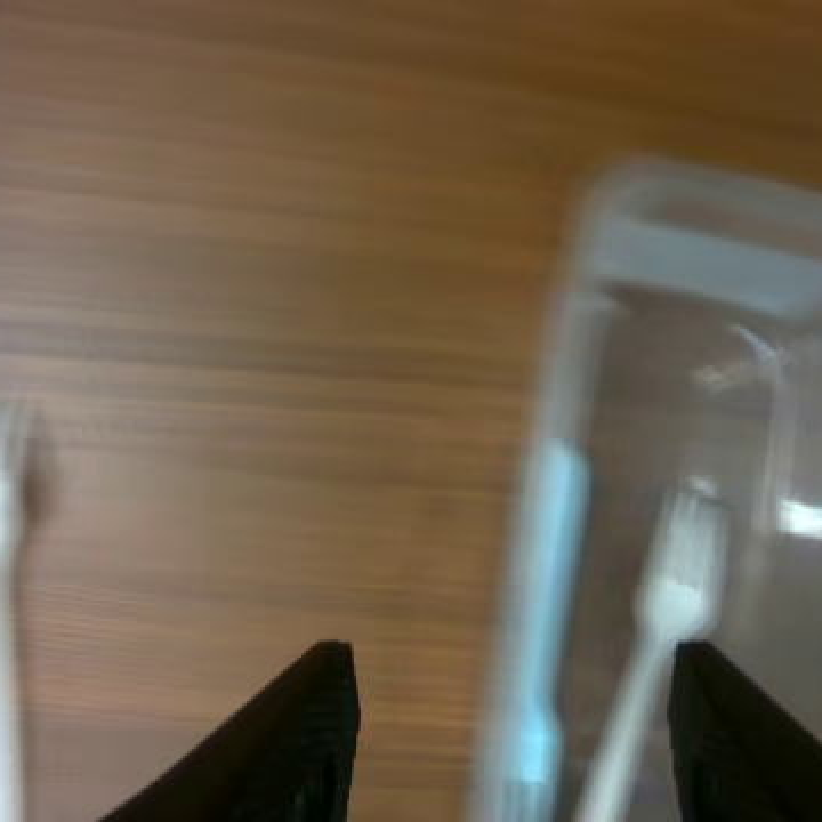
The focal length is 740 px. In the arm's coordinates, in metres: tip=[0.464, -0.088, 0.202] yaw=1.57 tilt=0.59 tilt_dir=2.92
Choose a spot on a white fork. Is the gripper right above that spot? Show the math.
White fork: pixel (681, 590)
Spot straight below the gripper: (443, 555)
Gap right in the image ≈ 0.102 m
Gap up in the image ≈ -0.015 m
Image right, in the arm's axes = (cos(yaw), sin(yaw)) = (cos(1.57), sin(1.57)) = (0.001, 1.000)
Image up, in the arm's axes = (-sin(yaw), cos(yaw)) = (-1.000, 0.001)
Move = gap right * image right + gap up * image up = 0.102 * (0.001, 1.000) + (-0.015) * (-1.000, 0.001) = (0.015, 0.102) m
Target = tip + move = (0.464, -0.088) + (0.015, 0.102) = (0.479, 0.014) m
Length of the move = sqrt(0.015^2 + 0.102^2) = 0.103 m
Lined up (within 0.02 m)? 0.103 >= 0.02, so no
